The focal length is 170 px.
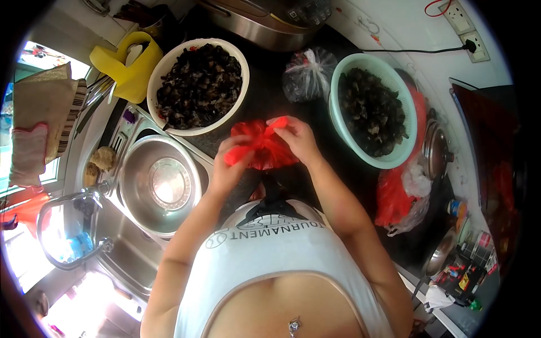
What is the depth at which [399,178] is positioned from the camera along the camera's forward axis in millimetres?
420

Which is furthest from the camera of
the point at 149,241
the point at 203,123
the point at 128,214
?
the point at 149,241

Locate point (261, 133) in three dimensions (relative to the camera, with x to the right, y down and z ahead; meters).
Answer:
(0.003, -0.086, 0.400)

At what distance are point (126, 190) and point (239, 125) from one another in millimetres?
460

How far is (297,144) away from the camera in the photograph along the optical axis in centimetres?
33.4

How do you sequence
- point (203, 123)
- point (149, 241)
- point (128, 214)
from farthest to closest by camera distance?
point (149, 241) > point (128, 214) > point (203, 123)

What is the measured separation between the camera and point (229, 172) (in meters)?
0.33

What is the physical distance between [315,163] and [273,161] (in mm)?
123

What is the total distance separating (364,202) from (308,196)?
0.33 meters

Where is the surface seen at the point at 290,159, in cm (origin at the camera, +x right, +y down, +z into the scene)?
(7.5, -2.8, 42.8)

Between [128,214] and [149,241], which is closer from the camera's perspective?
[128,214]

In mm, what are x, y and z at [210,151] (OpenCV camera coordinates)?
(-136, -53, 460)

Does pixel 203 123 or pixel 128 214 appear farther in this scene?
pixel 128 214

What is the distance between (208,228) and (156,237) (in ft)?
0.93

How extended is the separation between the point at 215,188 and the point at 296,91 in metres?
0.32

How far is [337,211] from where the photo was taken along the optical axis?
0.33 meters

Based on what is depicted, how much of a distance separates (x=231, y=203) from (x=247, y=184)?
2.85 inches

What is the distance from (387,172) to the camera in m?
0.46

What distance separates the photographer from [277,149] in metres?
0.41

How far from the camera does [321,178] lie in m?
0.34

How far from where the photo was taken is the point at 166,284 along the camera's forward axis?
20.4cm

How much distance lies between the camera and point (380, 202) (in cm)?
45.0
